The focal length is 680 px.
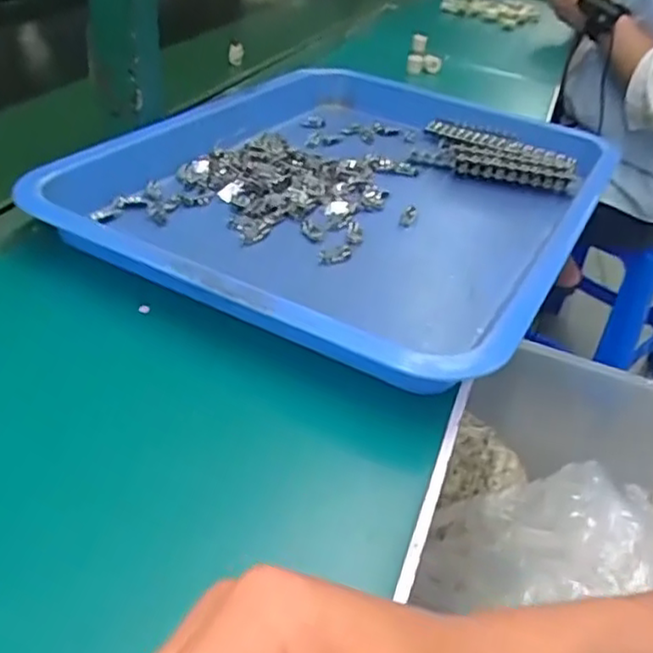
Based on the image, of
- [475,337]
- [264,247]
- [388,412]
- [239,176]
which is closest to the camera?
[388,412]

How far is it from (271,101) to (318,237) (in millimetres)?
257

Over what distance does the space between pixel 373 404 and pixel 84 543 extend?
0.545 ft

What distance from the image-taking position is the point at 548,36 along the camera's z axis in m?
1.21

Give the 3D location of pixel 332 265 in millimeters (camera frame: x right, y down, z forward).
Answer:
(4, -42, 464)

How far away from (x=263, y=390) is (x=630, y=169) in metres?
0.99

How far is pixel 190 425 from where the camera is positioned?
0.38 metres

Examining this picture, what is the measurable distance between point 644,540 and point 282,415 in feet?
2.07

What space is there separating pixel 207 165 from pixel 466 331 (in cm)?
27.2

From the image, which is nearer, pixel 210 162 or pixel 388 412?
pixel 388 412

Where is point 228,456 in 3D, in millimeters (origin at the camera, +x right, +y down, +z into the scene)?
(-54, 72, 379)

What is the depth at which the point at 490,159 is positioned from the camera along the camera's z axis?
590 mm

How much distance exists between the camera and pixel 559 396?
3.250ft

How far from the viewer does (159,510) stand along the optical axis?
1.216ft

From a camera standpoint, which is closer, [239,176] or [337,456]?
[337,456]

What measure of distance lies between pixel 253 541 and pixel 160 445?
0.07 meters

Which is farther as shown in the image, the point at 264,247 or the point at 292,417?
the point at 264,247

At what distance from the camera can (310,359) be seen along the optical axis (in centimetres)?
37.9

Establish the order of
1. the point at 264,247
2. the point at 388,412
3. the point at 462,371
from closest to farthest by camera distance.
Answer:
the point at 462,371 < the point at 388,412 < the point at 264,247

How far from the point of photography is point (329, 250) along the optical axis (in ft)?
1.54

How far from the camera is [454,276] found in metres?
0.47

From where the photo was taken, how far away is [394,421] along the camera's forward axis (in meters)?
0.37

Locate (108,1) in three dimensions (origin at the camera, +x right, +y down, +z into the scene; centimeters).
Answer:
(-16.3, -24.4, 50.6)
